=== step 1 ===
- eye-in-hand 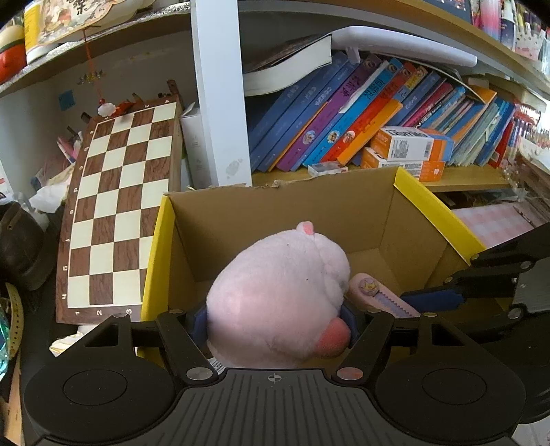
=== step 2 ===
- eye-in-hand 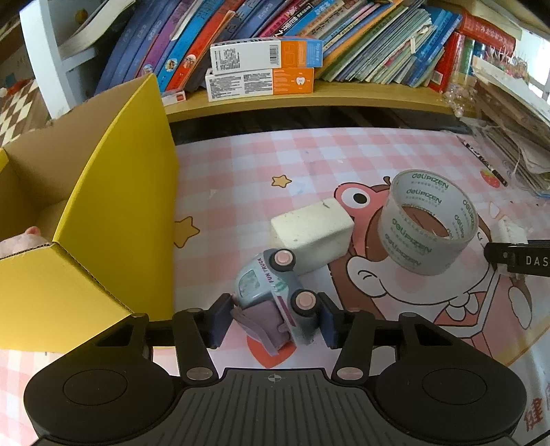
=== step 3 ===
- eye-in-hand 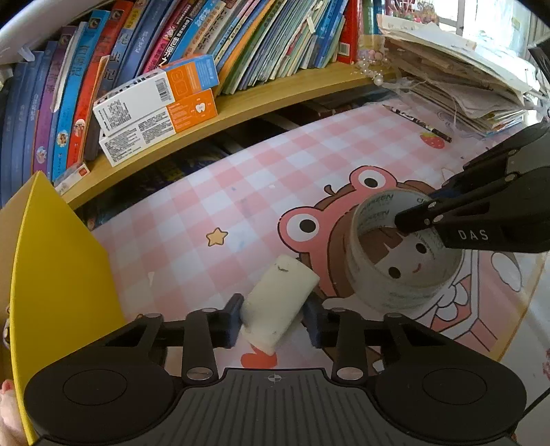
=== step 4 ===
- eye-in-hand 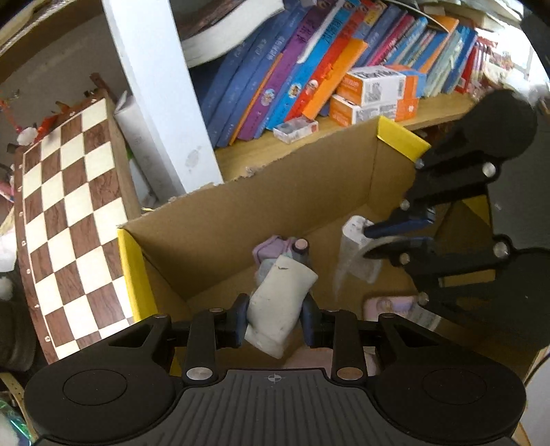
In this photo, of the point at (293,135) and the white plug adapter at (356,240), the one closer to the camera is the white plug adapter at (356,240).
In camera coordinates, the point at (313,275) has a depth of 0.146 m.
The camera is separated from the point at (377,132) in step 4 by 0.208 m.
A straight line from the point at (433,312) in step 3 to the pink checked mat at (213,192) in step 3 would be 0.231 m long.
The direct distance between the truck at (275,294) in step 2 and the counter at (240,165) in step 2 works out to 0.180 m.
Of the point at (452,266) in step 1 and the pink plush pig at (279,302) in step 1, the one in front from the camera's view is the pink plush pig at (279,302) in step 1.
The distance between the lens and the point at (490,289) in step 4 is 0.080 m.
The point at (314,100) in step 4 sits 0.312 m from the camera.
